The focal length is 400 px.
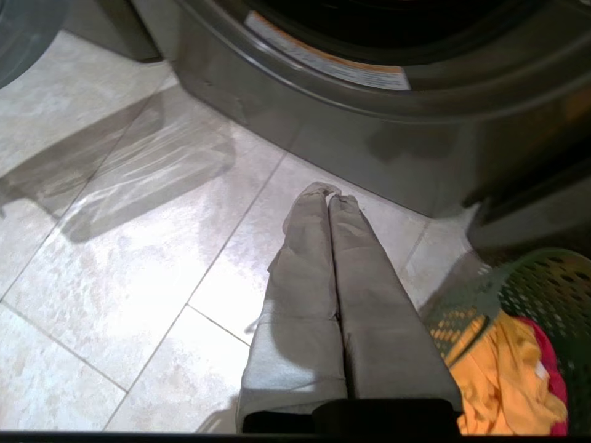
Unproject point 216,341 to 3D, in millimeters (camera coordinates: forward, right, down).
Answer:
(795, -159, 240)

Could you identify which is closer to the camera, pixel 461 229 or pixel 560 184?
pixel 560 184

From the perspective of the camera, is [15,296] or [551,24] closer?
[551,24]

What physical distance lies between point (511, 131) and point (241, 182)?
0.560 m

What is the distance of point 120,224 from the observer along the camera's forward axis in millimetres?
857

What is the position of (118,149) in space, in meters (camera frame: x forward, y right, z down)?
(0.899, -0.401, -0.162)

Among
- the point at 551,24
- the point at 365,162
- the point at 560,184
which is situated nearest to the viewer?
the point at 551,24

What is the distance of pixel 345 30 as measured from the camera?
0.520 metres

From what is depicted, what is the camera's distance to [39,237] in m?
0.850

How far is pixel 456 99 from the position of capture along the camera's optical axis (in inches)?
17.86

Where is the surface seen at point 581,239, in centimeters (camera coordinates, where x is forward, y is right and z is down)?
(53.5, 38.2, 2.4)

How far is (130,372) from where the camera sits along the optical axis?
0.784m

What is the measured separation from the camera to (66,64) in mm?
954

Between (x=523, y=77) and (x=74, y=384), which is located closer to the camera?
(x=523, y=77)

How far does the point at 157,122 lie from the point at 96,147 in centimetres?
15.0

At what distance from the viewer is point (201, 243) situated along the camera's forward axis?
0.844m

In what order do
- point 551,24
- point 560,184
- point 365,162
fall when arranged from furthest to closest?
point 365,162
point 560,184
point 551,24

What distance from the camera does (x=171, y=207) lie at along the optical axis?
865 mm

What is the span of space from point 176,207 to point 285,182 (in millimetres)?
241

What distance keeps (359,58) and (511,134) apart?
0.195m

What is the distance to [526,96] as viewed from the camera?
39.3 centimetres

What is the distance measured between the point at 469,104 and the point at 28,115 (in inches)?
37.39

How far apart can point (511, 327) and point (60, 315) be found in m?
0.848
